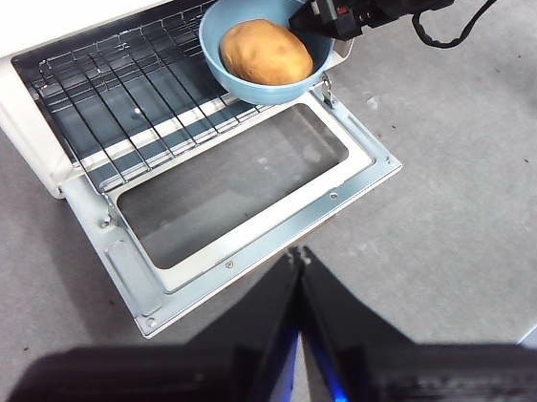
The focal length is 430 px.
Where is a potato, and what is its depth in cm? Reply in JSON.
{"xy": [263, 52], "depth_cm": 39.9}
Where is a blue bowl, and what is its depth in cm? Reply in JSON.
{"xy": [249, 5], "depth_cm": 42.7}
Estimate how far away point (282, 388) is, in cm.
9.4
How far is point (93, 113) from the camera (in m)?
0.43
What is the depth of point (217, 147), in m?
0.49
